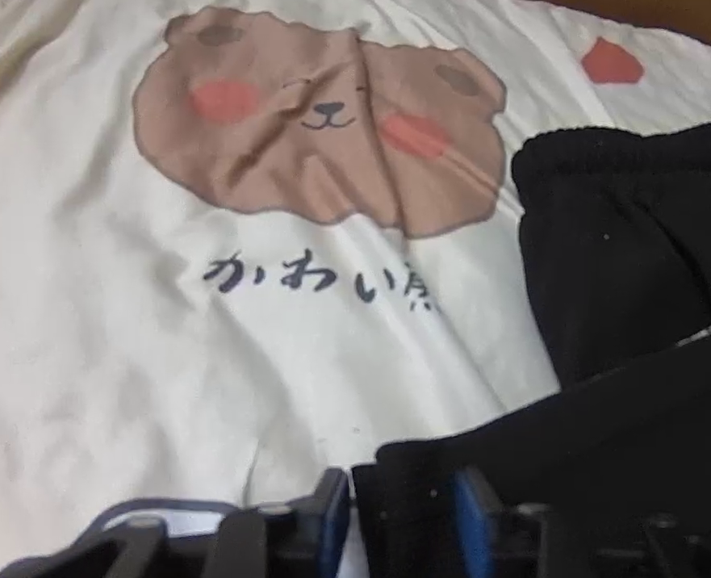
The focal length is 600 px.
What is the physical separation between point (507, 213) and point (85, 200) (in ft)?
0.62

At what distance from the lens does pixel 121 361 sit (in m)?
0.19

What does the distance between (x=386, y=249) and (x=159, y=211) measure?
9.6cm

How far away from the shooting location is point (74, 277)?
21.3 cm

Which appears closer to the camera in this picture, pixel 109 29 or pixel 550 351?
pixel 550 351

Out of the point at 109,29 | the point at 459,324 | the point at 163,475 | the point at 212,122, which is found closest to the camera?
the point at 163,475

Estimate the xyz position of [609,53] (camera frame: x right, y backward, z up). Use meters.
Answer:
(0.199, -0.423, 0.193)

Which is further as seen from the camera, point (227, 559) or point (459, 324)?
point (459, 324)

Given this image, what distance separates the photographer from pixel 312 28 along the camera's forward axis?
35.4cm

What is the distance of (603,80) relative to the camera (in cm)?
39.3

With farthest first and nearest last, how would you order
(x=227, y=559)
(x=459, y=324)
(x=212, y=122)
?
1. (x=212, y=122)
2. (x=459, y=324)
3. (x=227, y=559)

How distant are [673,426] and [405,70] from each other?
0.843 ft

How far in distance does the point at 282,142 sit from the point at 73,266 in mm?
113

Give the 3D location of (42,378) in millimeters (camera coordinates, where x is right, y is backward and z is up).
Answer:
(-108, -184, -28)

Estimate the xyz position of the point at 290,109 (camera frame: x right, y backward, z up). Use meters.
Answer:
(-0.034, -0.292, 0.091)

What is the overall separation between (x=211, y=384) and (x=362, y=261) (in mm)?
77

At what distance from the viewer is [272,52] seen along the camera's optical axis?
1.080ft

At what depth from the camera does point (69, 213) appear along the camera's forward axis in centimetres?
23.2

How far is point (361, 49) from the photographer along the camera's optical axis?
34.9 centimetres

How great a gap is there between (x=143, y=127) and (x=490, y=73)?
0.699 feet

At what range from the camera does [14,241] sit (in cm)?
22.0

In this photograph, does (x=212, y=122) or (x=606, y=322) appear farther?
(x=212, y=122)

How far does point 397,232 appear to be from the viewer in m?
0.25
